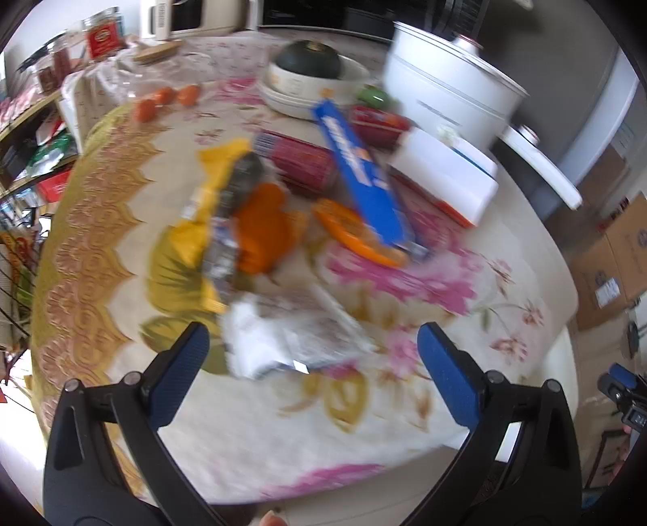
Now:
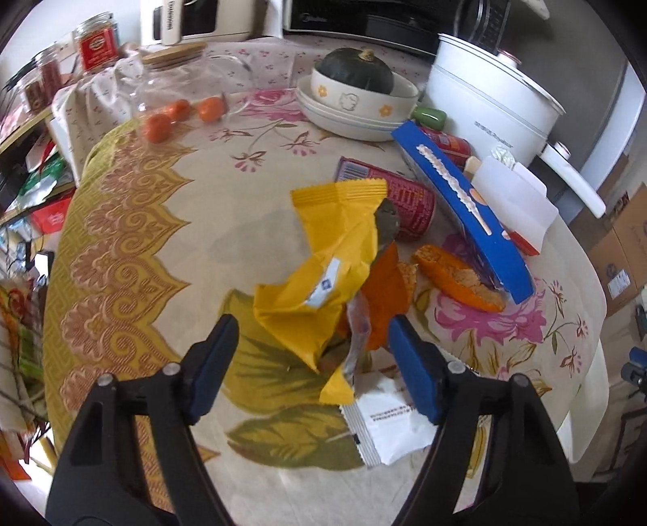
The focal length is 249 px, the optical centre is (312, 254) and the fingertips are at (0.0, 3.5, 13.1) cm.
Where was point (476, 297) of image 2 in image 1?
[373, 251]
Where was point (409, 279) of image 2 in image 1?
[294, 223]
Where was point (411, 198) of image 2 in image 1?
[309, 159]
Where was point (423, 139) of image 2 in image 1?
[331, 111]
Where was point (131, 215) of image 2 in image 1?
[116, 177]
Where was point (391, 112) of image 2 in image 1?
[332, 94]
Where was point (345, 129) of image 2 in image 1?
[293, 110]
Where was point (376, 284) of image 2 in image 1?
[250, 219]
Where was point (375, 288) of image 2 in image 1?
[249, 222]
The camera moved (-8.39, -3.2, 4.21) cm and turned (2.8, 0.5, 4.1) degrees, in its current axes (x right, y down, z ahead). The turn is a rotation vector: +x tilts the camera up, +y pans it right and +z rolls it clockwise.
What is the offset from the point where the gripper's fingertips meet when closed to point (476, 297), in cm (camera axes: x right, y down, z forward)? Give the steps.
In image 1: (373, 251)
Lens distortion: too large to triangulate
Depth ≈ 16.4 cm
Right of the camera ≈ 13.0 cm
Down from the camera ≈ 3.4 cm
Offset = (right, down, depth) - fingertips = (13.0, 3.4, 16.4) - (0.0, 3.5, 13.1) = (13.0, -0.1, 3.3) cm
Between the fingers? no
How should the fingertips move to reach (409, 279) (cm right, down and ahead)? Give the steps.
In image 1: (294, 223)
Lens distortion: small
Without the rotation = (294, 223) rotated by (-2.8, -0.5, -4.1) degrees = (290, 237)
Parallax in x = 290 - 409 = -119 px
Pixels from centre = 290 - 312 = -22 px
Depth = (focal length × move right - pixels from centre × move ahead) / parallax = (249 × (-8.39) - (-22) × 4.21) / (-119) = (-2089.11 - (-92.62)) / (-119) = -1996.49 / (-119) = 16.8 cm
Right of the camera ≈ 6.9 cm
Down from the camera ≈ 1.8 cm
Offset = (right, down, depth) - fingertips = (6.9, 1.8, 16.8) - (0.0, 3.5, 13.1) = (6.9, -1.7, 3.7) cm
Between the fingers? no
